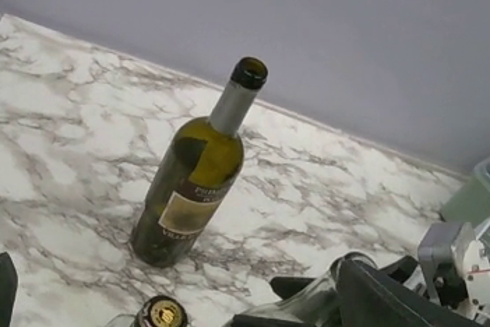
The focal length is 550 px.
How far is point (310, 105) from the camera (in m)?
0.919
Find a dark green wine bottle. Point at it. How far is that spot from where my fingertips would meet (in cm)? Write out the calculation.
Where the fingertips would meet: at (176, 272), depth ≈ 14.9 cm
Dark green wine bottle: at (201, 164), depth ≈ 52.0 cm
Ahead = object depth - fingertip depth = 52.0 - 14.9 = 37.1 cm
Right of the fingertips ≈ 0.7 cm
Down from the fingertips ≈ -5.5 cm
Straight-line distance = √(ahead² + right² + down²) = √(37.1² + 0.7² + (-5.5)²) = 37.5 cm
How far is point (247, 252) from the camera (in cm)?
71.9
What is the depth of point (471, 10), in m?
0.759
